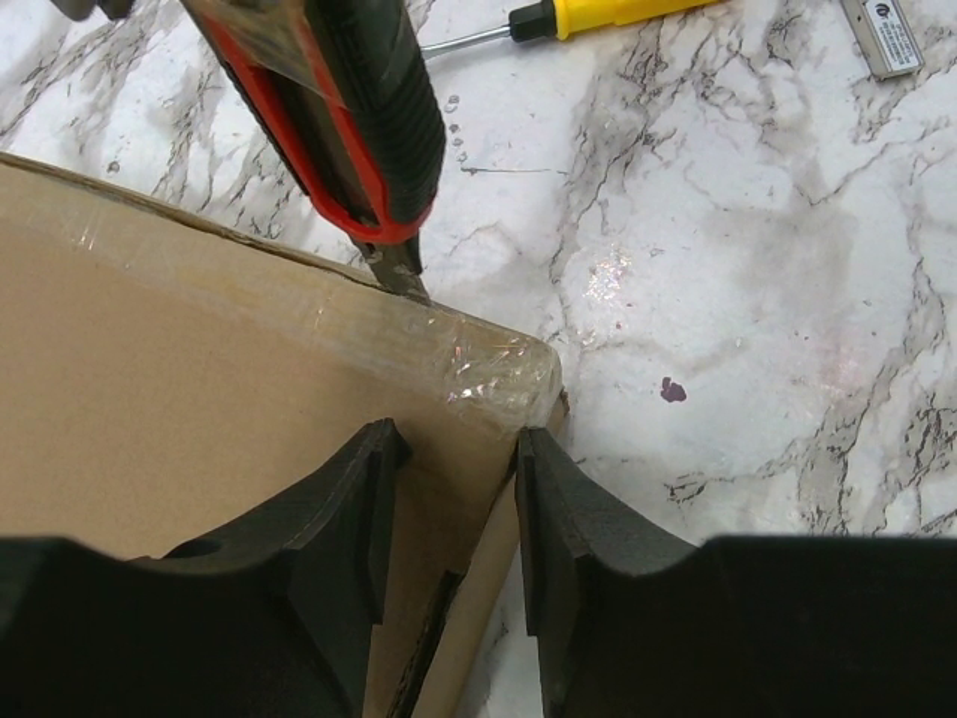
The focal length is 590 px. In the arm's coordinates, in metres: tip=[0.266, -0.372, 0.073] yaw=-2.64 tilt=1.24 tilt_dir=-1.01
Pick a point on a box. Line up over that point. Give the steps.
Box: at (190, 362)
Where the gripper would land: (456, 440)
Error right in the image ≈ -0.077 m
Error up in the image ≈ 0.025 m
Image right, in the arm's axes = (cos(yaw), sin(yaw)) = (cos(-2.64), sin(-2.64)) = (-0.877, -0.481)
Image up, in the arm's axes = (-sin(yaw), cos(yaw)) = (0.481, -0.877)
Move = error right × image right + error up × image up = -0.077 × (-0.877, -0.481) + 0.025 × (0.481, -0.877) = (0.080, 0.015) m
Target = tip + move = (0.266, -0.372) + (0.080, 0.015) = (0.346, -0.357) m
Length of the move = √(0.080² + 0.015²) = 0.081 m
Lined up before the move (within 0.02 m)? 0.081 ≥ 0.02, so no
